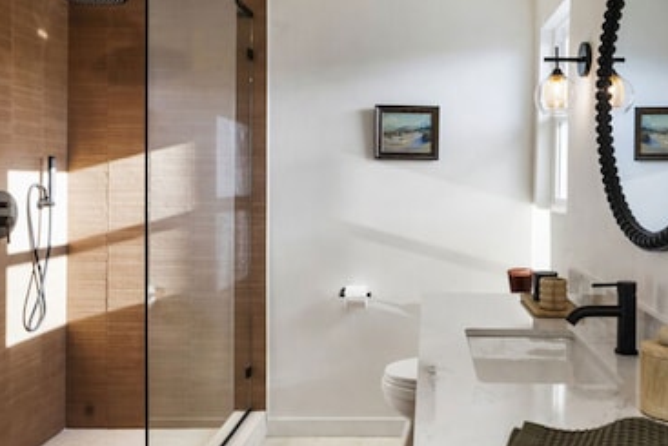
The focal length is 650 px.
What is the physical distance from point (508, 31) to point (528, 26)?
0.11 m

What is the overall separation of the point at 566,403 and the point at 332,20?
2.71m

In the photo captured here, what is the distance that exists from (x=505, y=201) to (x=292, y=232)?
1.18 metres

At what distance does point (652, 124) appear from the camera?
1.53 m

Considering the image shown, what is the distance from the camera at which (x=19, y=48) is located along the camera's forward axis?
3.29 meters

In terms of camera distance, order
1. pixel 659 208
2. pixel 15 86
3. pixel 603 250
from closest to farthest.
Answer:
1. pixel 659 208
2. pixel 603 250
3. pixel 15 86

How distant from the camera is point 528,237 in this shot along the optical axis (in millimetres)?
3465

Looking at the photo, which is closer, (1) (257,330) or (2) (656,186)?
(2) (656,186)

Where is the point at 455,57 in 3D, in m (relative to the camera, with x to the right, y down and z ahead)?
(0.67, -0.91, 3.45)

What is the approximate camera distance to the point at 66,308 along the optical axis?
12.3 ft

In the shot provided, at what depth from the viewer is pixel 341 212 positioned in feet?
11.8

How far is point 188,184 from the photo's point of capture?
9.01ft

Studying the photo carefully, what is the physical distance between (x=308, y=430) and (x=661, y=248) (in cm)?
257

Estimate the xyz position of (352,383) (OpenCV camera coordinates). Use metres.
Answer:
(0.11, 0.87, 3.63)

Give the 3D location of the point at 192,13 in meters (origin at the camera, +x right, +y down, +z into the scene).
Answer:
(-0.56, -0.84, 2.66)

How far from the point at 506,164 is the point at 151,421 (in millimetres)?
2129

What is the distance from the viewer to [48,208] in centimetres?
355

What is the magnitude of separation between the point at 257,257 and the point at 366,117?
0.96m

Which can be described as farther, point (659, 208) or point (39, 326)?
point (39, 326)

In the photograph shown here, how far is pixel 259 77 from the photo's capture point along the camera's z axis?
3.57 m

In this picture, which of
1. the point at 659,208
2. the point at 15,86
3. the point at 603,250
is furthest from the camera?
the point at 15,86

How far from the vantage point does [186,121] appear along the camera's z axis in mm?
2684
